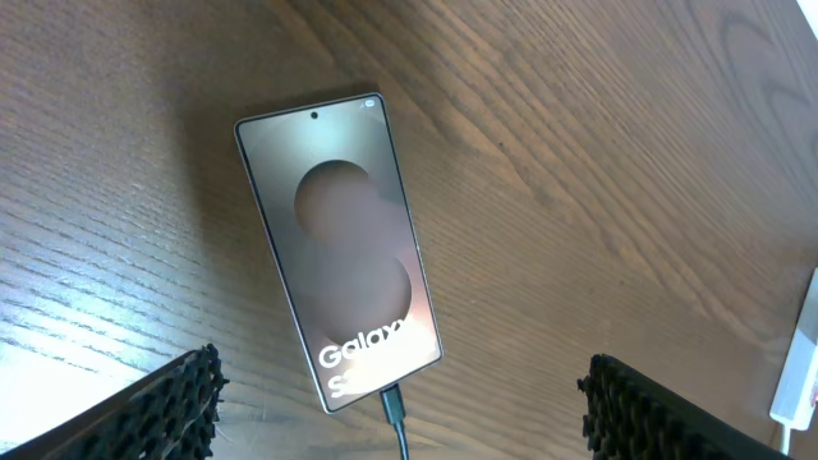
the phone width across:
7.6 cm
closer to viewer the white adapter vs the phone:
The phone
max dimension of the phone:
15.8 cm
